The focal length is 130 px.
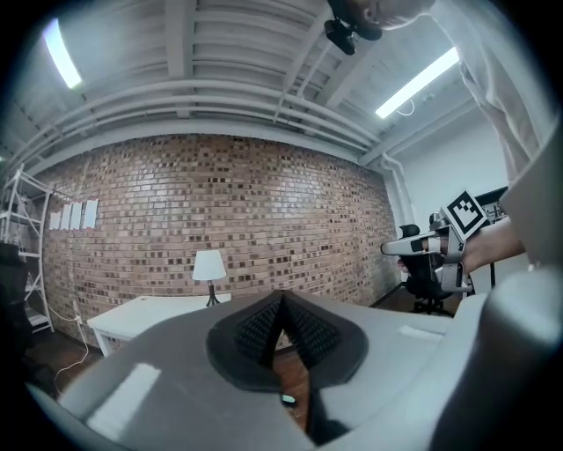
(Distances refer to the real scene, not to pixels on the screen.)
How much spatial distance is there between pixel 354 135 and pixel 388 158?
738 millimetres

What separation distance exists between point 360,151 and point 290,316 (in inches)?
120.56

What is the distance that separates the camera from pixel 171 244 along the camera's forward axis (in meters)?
0.917

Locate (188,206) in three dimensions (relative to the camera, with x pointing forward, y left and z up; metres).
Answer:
(1.025, 0.810, 0.167)

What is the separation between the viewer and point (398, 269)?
2.060 metres

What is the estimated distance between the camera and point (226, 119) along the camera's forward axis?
1.346 m

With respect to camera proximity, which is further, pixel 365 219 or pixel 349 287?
pixel 365 219

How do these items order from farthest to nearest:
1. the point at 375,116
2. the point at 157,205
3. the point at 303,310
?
the point at 375,116 > the point at 157,205 > the point at 303,310

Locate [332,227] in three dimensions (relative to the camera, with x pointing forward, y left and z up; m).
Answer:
(1.560, -0.631, -0.026)

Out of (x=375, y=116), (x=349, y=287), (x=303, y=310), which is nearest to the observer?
(x=303, y=310)

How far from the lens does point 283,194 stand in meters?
1.395

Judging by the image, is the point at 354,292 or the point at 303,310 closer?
the point at 303,310

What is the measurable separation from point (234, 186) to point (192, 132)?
85.7 centimetres

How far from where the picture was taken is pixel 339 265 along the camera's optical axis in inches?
58.48

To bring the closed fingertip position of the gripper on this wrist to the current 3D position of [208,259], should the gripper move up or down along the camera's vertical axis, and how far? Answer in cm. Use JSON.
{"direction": "down", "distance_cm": 15.1}

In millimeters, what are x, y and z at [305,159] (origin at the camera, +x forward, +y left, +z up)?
(1633, -323, 866)

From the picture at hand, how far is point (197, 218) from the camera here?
1.036 m

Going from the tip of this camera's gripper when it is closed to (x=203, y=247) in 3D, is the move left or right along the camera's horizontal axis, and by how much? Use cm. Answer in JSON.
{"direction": "left", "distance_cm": 65.4}

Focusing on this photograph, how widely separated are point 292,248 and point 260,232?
353mm

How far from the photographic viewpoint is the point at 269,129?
1.519m

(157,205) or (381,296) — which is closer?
(157,205)

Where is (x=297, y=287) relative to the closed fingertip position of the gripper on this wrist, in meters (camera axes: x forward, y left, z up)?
(1.130, -0.156, -0.561)

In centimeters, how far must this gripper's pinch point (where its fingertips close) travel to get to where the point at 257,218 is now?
115.3

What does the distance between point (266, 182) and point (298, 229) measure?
591 mm

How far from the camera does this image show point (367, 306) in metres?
1.548

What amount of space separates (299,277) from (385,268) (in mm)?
1715

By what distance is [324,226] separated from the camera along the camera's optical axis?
150.9cm
